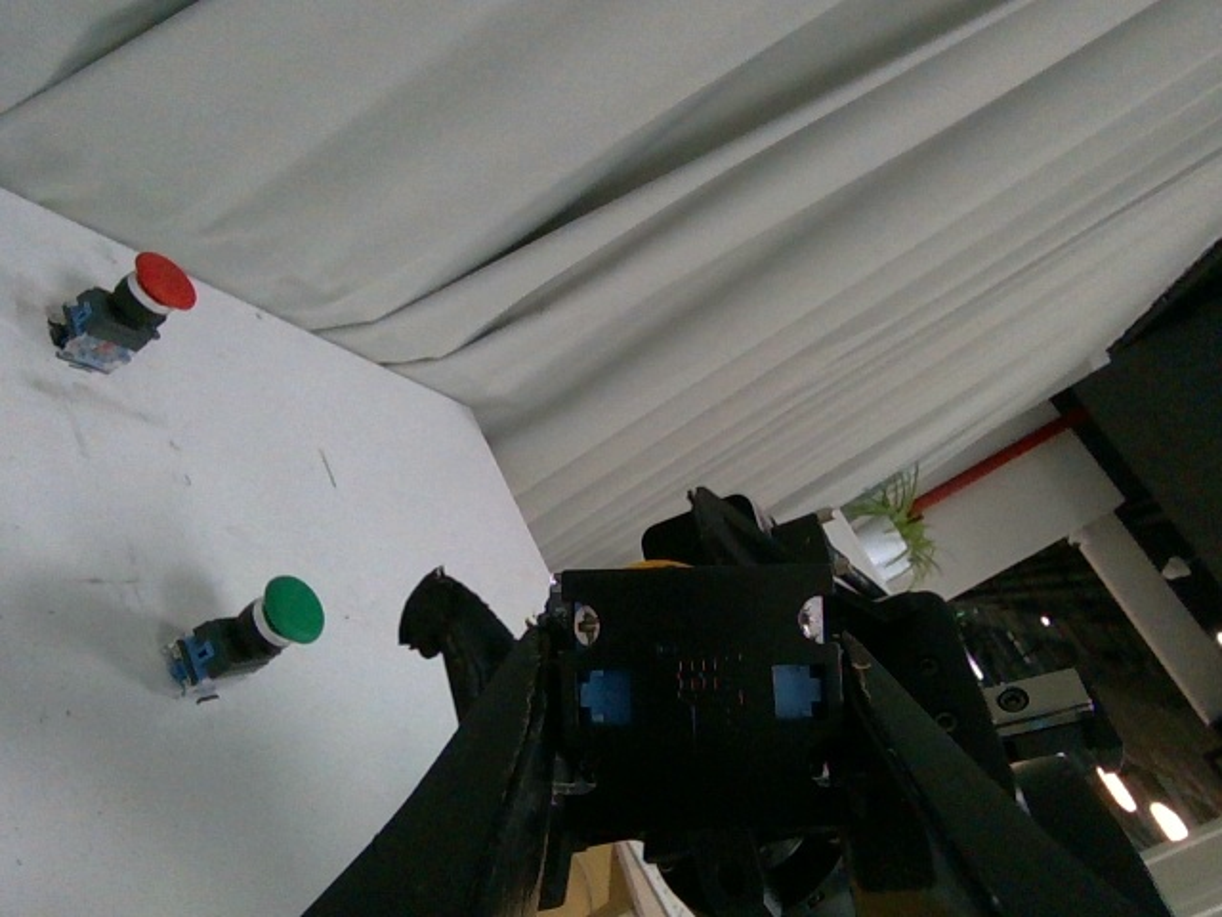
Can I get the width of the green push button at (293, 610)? 3.0 cm.
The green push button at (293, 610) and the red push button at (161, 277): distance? 21.3 cm.
